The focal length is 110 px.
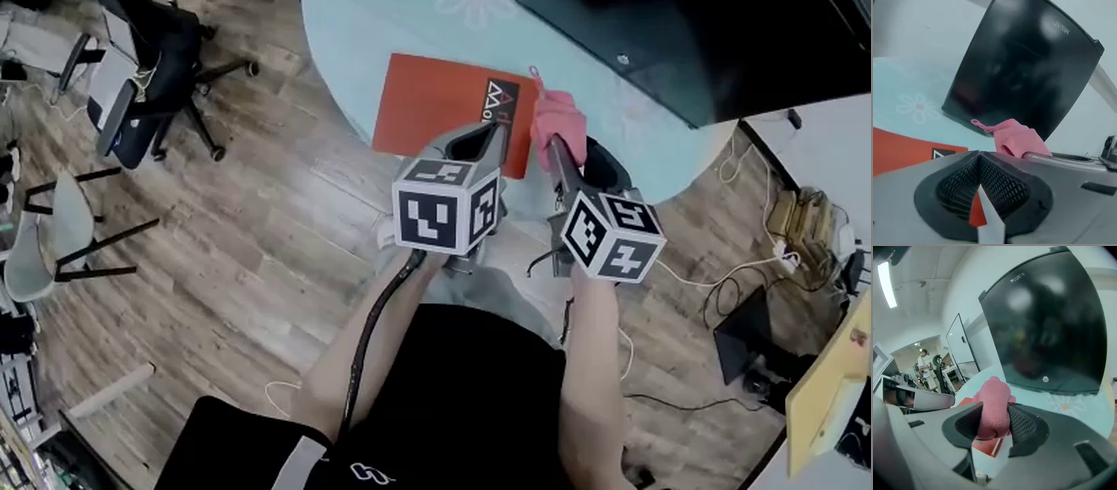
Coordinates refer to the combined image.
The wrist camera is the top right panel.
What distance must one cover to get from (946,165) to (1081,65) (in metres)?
0.417

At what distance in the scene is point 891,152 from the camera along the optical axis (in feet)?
0.514

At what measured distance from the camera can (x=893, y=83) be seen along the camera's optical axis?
316 mm

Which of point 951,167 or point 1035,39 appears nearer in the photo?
point 951,167

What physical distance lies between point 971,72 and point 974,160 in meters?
0.251

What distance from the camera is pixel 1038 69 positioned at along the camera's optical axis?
0.289 metres

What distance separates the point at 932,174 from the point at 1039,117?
361mm

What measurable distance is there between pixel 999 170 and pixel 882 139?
21.3 cm

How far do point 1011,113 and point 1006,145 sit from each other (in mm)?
209

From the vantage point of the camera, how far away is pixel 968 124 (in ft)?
1.320

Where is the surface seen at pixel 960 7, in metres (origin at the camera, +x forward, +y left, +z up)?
(0.557, 0.243, 0.844)

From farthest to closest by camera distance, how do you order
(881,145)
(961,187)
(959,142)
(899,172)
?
(959,142) → (881,145) → (961,187) → (899,172)

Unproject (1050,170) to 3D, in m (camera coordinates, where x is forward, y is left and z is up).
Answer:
(0.082, -0.040, -0.036)

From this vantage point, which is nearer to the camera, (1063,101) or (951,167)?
(951,167)

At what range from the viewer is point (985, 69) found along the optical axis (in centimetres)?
28.2

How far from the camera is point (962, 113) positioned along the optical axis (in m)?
0.350

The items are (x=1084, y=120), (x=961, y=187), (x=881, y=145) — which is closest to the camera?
(x=961, y=187)

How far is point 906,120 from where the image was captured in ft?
0.851

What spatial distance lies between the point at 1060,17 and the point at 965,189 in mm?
402

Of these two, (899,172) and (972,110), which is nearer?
(899,172)

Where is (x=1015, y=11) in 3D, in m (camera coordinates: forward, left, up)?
(0.202, -0.062, 0.267)

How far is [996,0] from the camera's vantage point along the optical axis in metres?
0.184

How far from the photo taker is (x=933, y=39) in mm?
667
